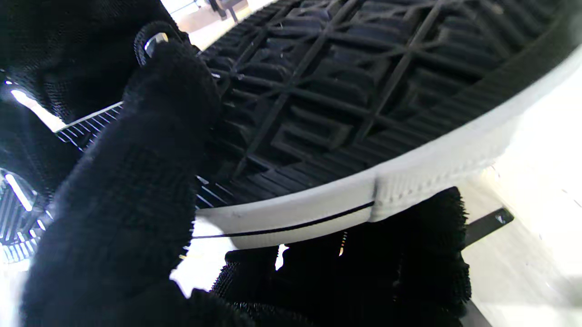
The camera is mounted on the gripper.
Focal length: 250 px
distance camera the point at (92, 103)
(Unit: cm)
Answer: about 13.5cm
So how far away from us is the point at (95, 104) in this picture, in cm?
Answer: about 13.6cm
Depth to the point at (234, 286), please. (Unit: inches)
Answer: about 4.2in
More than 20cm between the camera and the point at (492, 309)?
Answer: yes
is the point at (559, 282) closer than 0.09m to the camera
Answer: no
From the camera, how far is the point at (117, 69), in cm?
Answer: about 12.9cm
